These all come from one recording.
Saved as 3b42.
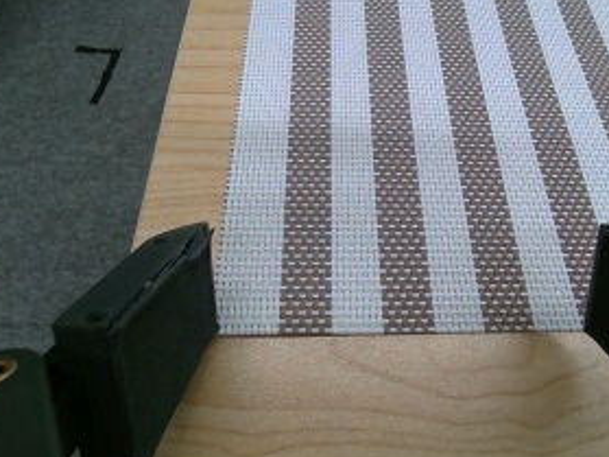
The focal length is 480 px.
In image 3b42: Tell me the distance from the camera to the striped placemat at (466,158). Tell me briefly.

About 12.5 centimeters from the camera.

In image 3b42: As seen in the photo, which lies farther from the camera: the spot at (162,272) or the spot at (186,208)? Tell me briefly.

The spot at (186,208) sits farther back.

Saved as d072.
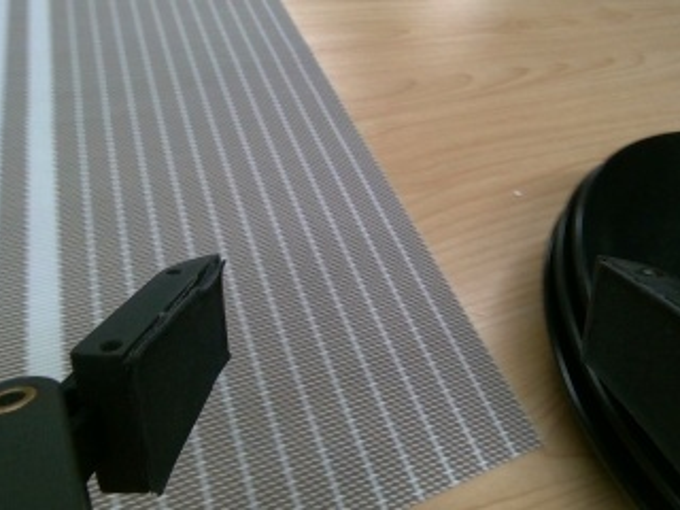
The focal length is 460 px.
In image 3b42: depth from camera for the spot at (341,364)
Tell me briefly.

Maybe 10.2 centimeters.

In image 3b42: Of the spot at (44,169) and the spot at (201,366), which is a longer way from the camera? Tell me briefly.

The spot at (44,169) is more distant.

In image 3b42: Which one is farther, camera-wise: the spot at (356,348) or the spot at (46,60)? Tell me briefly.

The farther one is the spot at (46,60).

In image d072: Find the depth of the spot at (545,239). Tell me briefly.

About 22.8 centimeters from the camera.

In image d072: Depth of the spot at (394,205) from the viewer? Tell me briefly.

Depth: 23.0 centimeters.

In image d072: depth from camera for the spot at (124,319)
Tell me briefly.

About 7.5 centimeters from the camera.

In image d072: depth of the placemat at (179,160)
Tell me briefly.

The depth is 23.1 centimeters.

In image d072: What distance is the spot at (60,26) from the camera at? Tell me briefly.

I'd estimate 28.8 centimeters.

